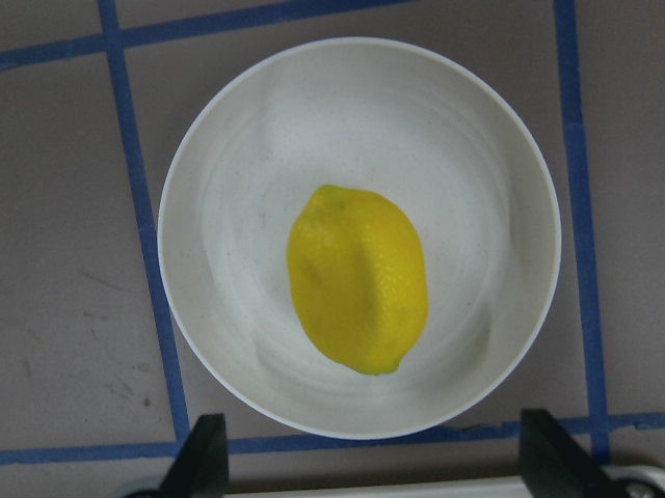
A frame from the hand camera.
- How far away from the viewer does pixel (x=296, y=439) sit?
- 11.2 in.
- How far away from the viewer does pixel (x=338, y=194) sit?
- 8.6 in.
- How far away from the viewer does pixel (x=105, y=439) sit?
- 11.7 in.
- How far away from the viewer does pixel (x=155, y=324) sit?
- 11.2 in.
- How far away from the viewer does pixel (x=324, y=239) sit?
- 8.1 in.
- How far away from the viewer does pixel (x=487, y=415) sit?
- 10.6 in.
